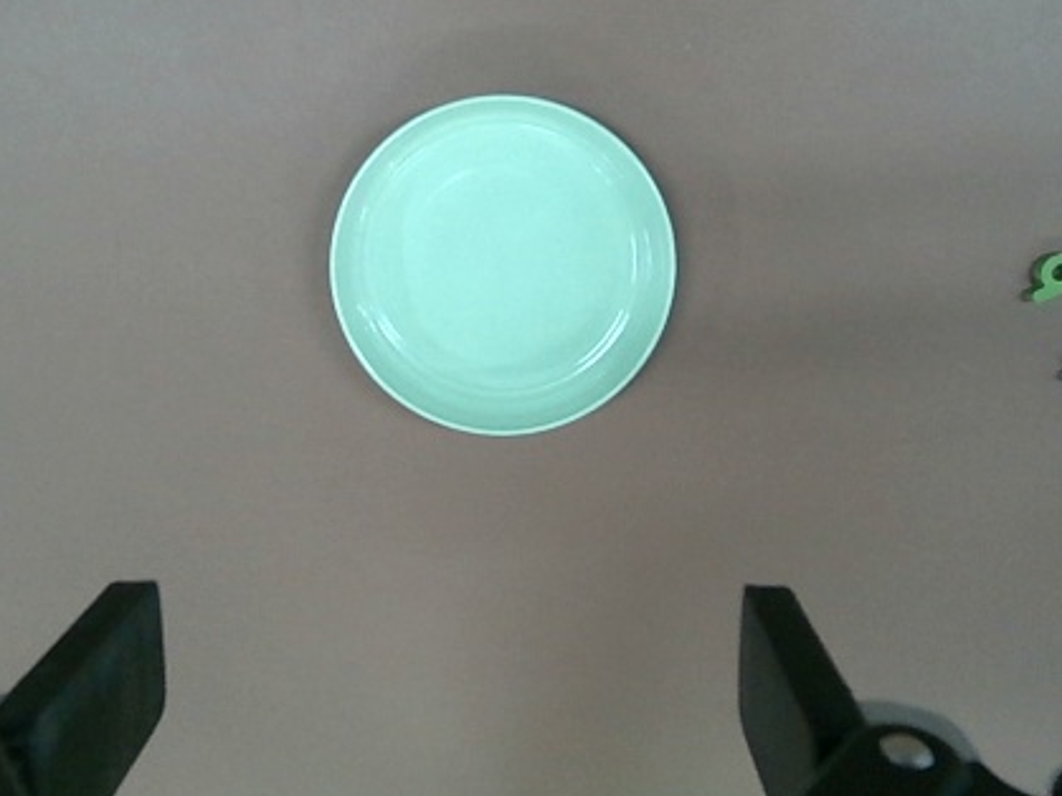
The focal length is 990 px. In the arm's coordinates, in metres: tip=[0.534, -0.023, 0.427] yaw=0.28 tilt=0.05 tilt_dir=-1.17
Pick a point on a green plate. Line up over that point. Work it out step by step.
Green plate: pixel (500, 247)
Spot straight below the gripper: (491, 274)
Gap right in the picture ≈ 0.006 m
Gap up in the picture ≈ 0.017 m
Picture right, in the arm's axes = (cos(yaw), sin(yaw)) = (cos(0.28), sin(0.28)) = (0.961, 0.276)
Picture up, in the arm's axes = (-sin(yaw), cos(yaw)) = (-0.276, 0.961)
Move = gap right * picture right + gap up * picture up = 0.006 * (0.961, 0.276) + 0.017 * (-0.276, 0.961) = (0.001, 0.018) m
Target = tip + move = (0.534, -0.023) + (0.001, 0.018) = (0.535, -0.005) m
Distance to move = sqrt(0.001^2 + 0.018^2) = 0.018 m
Already lined up (within 0.02 m)? 0.018 < 0.02, so yes
